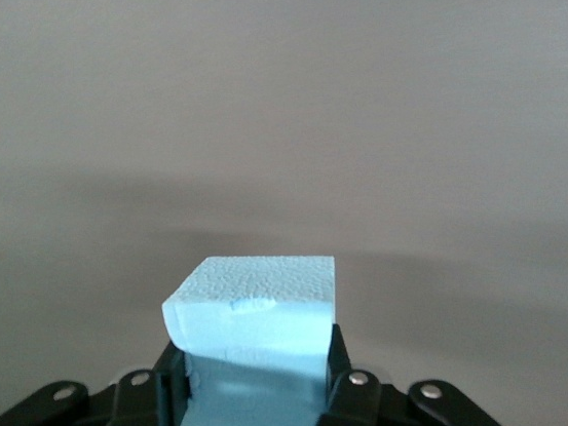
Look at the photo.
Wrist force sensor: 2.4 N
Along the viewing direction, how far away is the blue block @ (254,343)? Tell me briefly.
I'd estimate 5.2 in.
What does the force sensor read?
2.4 N
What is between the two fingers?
A light blue block
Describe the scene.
A pale blue, foam-like block is at the bottom of the view, between two black gripper fingers with visible screws. Behind it is a plain greyish surface with soft shadows. No other objects stand out.
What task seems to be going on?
Gripping a foam-like block
